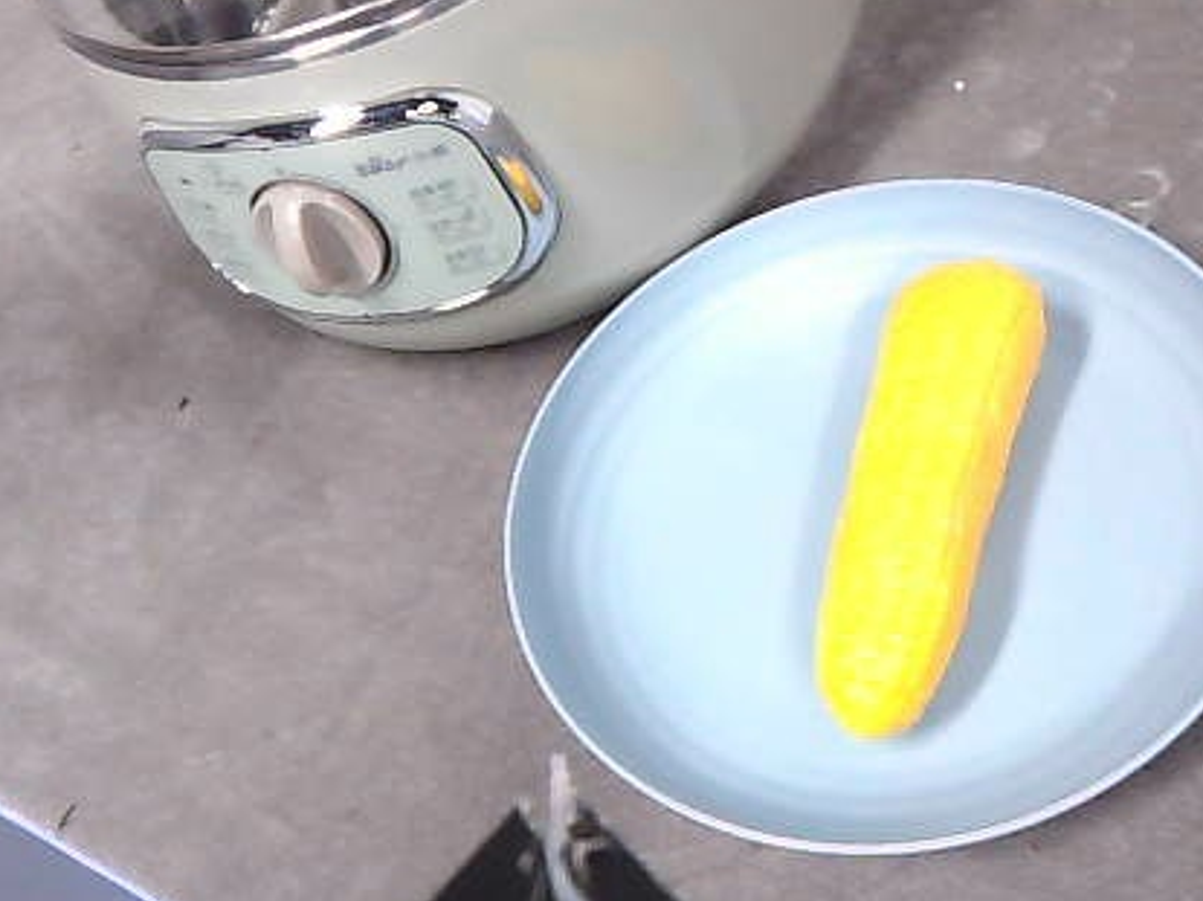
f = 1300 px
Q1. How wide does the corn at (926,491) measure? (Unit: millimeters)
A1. 36

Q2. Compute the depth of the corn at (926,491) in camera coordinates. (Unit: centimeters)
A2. 31.6

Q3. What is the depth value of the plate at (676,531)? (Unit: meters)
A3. 0.378

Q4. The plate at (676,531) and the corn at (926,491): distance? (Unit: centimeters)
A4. 8.3

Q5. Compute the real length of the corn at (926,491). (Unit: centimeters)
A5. 13.0

